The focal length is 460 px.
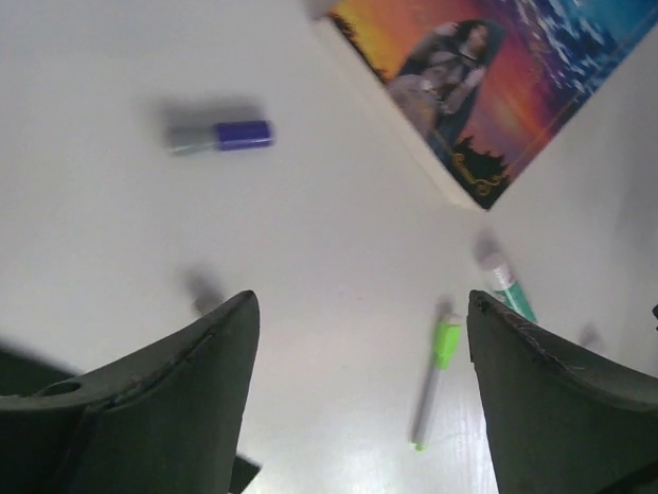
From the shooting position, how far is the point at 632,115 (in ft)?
1.142

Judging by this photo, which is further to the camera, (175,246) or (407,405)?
(407,405)

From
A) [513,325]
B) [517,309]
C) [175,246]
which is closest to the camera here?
[513,325]

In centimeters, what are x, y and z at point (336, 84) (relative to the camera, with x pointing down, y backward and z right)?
(-9.5, -26.6, 0.5)

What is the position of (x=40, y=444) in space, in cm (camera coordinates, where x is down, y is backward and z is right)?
(2.2, -5.4, -3.2)

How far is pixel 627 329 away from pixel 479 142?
27.9cm

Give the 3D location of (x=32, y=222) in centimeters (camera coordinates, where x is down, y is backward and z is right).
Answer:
(-1.2, -23.4, -14.4)

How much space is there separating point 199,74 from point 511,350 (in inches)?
8.28

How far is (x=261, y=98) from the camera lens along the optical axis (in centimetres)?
25.4

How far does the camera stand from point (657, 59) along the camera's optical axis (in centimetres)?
34.3

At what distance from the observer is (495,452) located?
115mm

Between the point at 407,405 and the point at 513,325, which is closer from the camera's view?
the point at 513,325

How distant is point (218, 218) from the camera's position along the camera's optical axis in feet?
0.861

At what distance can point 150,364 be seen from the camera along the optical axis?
0.296 feet

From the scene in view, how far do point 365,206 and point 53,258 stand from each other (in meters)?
0.172

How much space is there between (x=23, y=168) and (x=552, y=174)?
0.334 metres

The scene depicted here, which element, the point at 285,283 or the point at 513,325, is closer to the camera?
the point at 513,325

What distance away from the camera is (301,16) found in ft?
0.820

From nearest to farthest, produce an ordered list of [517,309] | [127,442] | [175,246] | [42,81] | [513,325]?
[127,442], [513,325], [42,81], [175,246], [517,309]

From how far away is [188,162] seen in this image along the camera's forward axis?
250 millimetres

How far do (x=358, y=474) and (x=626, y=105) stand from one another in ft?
1.175

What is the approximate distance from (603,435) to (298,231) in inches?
9.00

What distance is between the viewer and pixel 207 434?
0.341 ft
